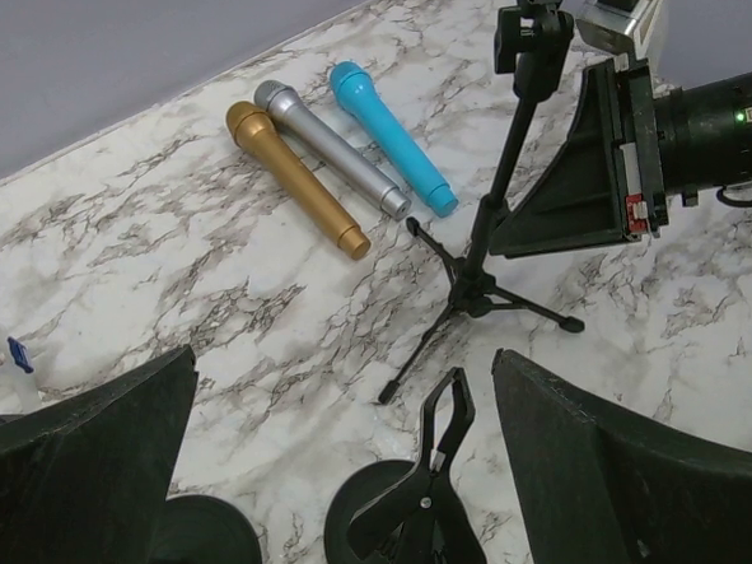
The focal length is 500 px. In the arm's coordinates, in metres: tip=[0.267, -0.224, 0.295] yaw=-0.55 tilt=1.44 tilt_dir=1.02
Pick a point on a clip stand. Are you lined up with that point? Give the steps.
Clip stand: pixel (402, 541)
Where the gripper would land, going straight down: (357, 513)
Error right in the picture ≈ 0.020 m
Error up in the picture ≈ -0.042 m
Picture right, in the arm's axes = (cos(yaw), sin(yaw)) = (cos(-0.55), sin(-0.55)) = (0.853, -0.523)
Picture up, in the arm's axes = (-sin(yaw), cos(yaw)) = (0.523, 0.853)
Move = error right × picture right + error up × picture up = 0.020 × (0.853, -0.523) + (-0.042) × (0.523, 0.853) = (-0.005, -0.046) m
New position = tip + move = (0.267, -0.224) + (-0.005, -0.046) = (0.262, -0.270) m
Distance to move = √((-0.005)² + (-0.046)²) = 0.046 m
Lined up (within 0.02 m)? 0.046 ≥ 0.02, so no
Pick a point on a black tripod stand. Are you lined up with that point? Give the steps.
Black tripod stand: pixel (541, 45)
Where the gripper would land, going straight down: (357, 513)
Error right in the picture ≈ 0.089 m
Error up in the picture ≈ 0.157 m
Picture right, in the arm's axes = (cos(yaw), sin(yaw)) = (cos(-0.55), sin(-0.55)) = (0.853, -0.523)
Picture up, in the arm's axes = (-sin(yaw), cos(yaw)) = (0.523, 0.853)
Move = error right × picture right + error up × picture up = 0.089 × (0.853, -0.523) + 0.157 × (0.523, 0.853) = (0.158, 0.087) m
New position = tip + move = (0.267, -0.224) + (0.158, 0.087) = (0.425, -0.137) m
Distance to move = √(0.158² + 0.087²) = 0.180 m
Lined up (within 0.02 m)? 0.180 ≥ 0.02, so no
